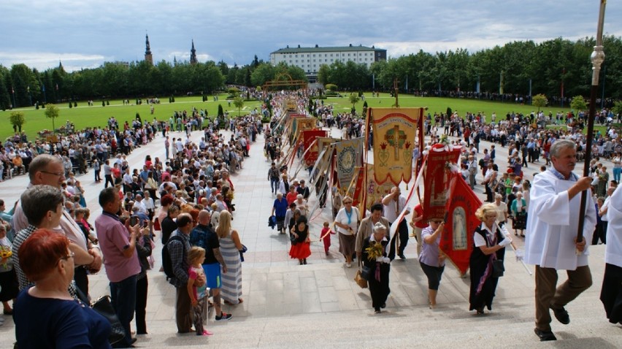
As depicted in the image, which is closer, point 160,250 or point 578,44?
point 160,250

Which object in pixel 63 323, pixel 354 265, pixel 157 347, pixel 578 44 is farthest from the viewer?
pixel 578 44

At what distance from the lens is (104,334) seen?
238 centimetres

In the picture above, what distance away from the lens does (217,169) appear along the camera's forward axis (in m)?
18.6

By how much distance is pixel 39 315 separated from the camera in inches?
87.9

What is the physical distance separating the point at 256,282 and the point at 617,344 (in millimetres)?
5464

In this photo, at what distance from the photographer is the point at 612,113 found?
40406 mm

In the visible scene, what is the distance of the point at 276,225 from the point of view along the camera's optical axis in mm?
13336

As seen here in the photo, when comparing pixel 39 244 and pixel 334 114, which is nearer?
pixel 39 244

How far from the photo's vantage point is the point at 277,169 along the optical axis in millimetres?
17938

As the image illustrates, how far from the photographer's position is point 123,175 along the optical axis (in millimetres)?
17953

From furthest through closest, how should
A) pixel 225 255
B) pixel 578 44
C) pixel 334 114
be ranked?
pixel 578 44, pixel 334 114, pixel 225 255

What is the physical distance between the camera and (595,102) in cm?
415

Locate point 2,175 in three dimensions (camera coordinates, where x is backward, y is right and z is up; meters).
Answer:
(-21.67, -14.22, -0.05)

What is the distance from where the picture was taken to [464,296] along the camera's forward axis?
7152 mm

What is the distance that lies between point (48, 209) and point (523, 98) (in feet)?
244

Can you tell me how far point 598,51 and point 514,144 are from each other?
73.6 feet

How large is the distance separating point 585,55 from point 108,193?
7028 centimetres

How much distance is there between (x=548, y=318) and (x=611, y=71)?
63220 mm

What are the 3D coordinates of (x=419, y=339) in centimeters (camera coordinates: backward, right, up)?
(-382, 88, -134)

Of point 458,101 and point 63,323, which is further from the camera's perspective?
point 458,101

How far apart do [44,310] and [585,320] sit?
4.65 metres

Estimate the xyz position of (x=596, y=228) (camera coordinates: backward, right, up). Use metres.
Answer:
(-10.63, 6.47, -1.23)
